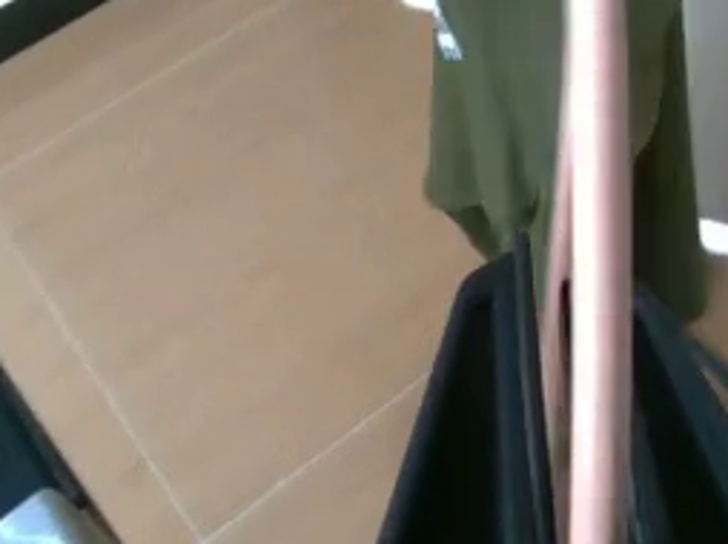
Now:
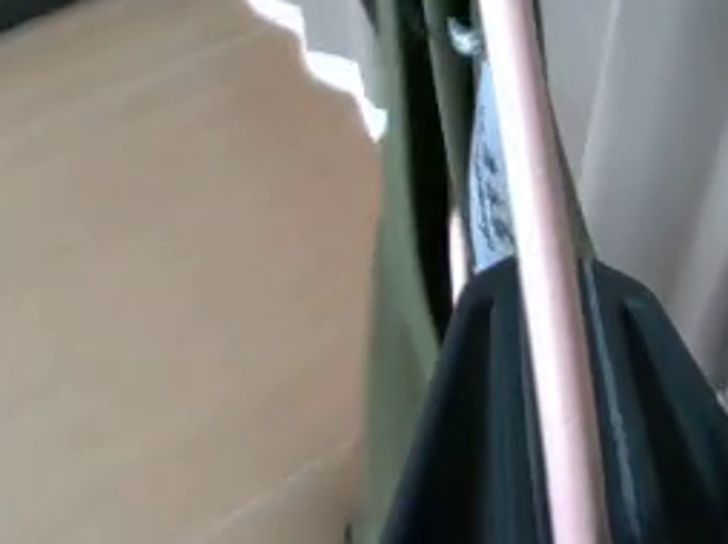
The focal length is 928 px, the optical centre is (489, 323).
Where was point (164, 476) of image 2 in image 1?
[301, 392]
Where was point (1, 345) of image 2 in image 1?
[140, 287]
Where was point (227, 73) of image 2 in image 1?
[316, 13]
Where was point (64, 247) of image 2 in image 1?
[185, 193]
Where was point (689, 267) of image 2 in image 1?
out of view
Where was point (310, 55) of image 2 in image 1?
out of view
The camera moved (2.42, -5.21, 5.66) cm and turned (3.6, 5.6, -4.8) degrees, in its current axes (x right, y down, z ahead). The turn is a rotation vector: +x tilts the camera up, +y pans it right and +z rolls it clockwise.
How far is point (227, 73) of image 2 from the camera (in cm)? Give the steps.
In image 1: (316, 13)
Lens distortion: small
With the camera's turn undone = (316, 13) rotated by (-3.6, -5.6, 4.8) degrees = (249, 53)
Disparity in x = 249 - 227 = 22 px
Pixels from centre = 249 - 489 = -240 px
Depth = (focal length * move right - pixels from centre * move ahead) / disparity = (928 * 2.42 - (-240) * 5.66) / 22 = (2245.76 - (-1358.4)) / 22 = 3604.16 / 22 = 163.8 cm
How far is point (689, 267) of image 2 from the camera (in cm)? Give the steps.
In image 1: out of view, so can't triangulate
Depth by eye ~ 99.3 cm
